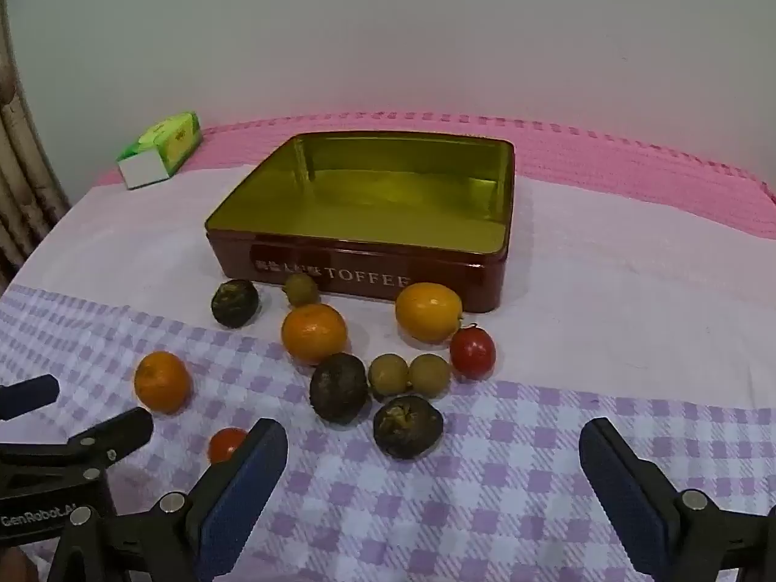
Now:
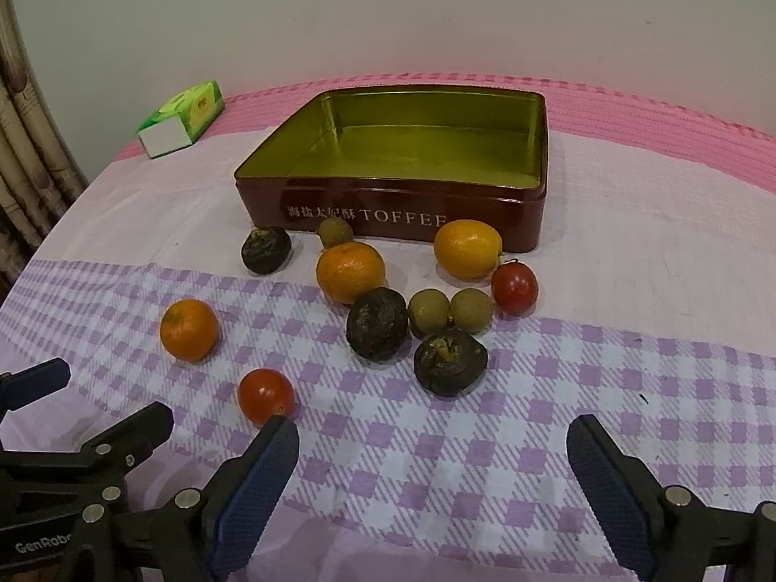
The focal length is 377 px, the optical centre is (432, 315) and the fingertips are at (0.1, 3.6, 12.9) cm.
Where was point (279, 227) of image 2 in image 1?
[247, 280]
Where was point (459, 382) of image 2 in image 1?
[415, 448]
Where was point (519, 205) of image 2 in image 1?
[480, 268]
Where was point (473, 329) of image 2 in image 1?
[430, 394]
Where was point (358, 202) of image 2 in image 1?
[324, 259]
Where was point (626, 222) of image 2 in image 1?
[591, 276]
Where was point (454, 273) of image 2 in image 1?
[414, 336]
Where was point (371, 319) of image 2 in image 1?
[332, 385]
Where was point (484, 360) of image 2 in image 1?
[440, 425]
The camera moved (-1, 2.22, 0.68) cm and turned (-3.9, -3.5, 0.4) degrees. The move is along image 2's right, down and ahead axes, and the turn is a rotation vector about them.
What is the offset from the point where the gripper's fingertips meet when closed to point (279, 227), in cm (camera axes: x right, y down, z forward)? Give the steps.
Match in image 1: (247, 280)
Lens distortion: too large to triangulate
Estimated depth ≈ 25.4 cm
Right of the camera ≈ -11.2 cm
Down from the camera ≈ -6.5 cm
From the fingertips = (right, down, depth) − fingertips = (-11.2, -6.5, 25.4) − (0.1, 3.6, 12.9) = (-11.3, -10.1, 12.5) cm
Would the fingertips close on that exact spot? no
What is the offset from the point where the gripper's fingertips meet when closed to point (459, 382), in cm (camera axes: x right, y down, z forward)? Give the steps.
Match in image 1: (415, 448)
Lens distortion: too large to triangulate
Estimated depth ≈ 18.1 cm
Right of the camera = (x − centre x) × depth ÷ focal length = (459 − 432) × 18.1 ÷ 377 = 1.3 cm
Down from the camera = (y − centre y) × depth ÷ focal length = (382 − 315) × 18.1 ÷ 377 = 3.2 cm
From the fingertips = (right, down, depth) − fingertips = (1.3, 3.2, 18.1) − (0.1, 3.6, 12.9) = (1.2, -0.4, 5.2) cm
Would the fingertips close on that exact spot? no
